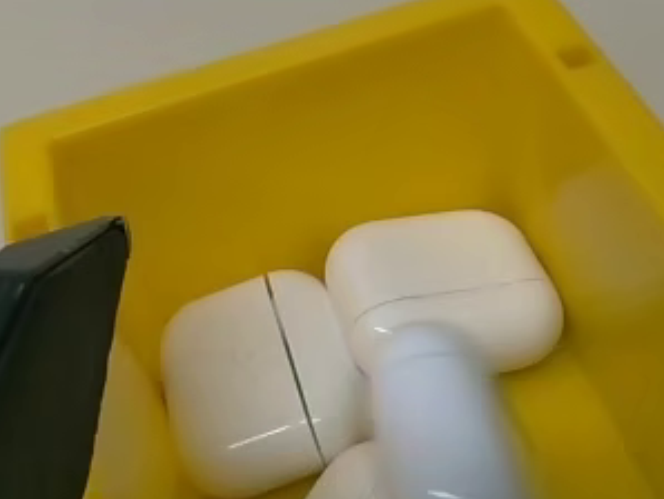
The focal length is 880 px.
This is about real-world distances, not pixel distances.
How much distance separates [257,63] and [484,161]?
2.36 inches

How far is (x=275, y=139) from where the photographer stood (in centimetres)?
18.4

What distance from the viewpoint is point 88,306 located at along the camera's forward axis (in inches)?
3.46

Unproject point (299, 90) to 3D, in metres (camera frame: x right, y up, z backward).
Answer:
(-0.007, 0.033, -0.178)

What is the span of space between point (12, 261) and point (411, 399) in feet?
0.34

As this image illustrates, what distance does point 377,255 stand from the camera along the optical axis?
0.20 metres

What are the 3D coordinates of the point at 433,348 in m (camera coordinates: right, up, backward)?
(0.021, -0.020, -0.181)

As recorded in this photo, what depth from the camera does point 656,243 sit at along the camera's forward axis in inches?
5.72

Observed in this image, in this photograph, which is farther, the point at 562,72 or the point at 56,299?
the point at 562,72

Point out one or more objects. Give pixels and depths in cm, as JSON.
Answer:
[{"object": "glossy white rounded-pebble case", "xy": [460, 480], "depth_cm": 15.8}]

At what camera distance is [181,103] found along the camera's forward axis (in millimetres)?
172

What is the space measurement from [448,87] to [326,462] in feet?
0.27

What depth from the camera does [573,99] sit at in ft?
0.52

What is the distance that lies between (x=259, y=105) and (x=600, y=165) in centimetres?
6.8

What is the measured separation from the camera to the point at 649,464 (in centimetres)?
17.8

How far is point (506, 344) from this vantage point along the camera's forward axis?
0.18m
